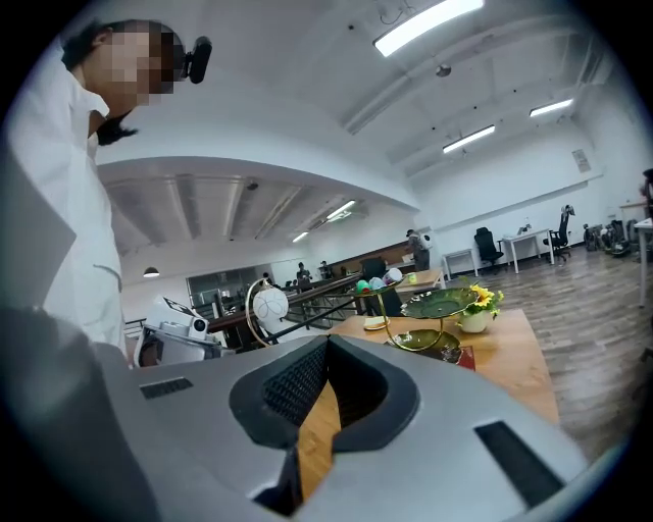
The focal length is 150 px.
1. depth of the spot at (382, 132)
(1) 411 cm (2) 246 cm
2
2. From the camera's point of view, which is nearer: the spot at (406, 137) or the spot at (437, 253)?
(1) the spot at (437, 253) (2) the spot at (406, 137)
2
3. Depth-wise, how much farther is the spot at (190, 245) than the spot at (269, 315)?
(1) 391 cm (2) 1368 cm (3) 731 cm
1
